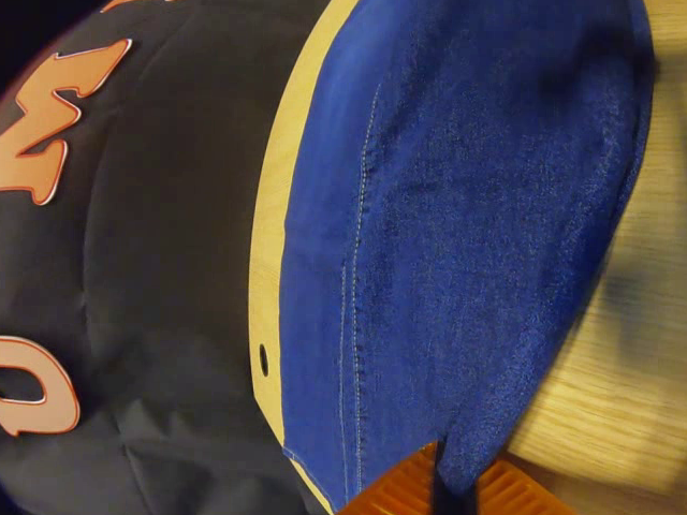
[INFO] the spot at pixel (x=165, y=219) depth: 49.5 centimetres.
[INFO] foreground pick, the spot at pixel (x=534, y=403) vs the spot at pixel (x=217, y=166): The spot at pixel (x=534, y=403).
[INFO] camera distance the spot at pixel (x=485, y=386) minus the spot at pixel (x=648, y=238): 4.2 centimetres.
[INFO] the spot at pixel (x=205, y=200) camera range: 52.8 centimetres.
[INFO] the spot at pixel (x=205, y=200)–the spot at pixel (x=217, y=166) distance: 6.3 centimetres.
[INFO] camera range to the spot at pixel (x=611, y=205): 7.2 centimetres.
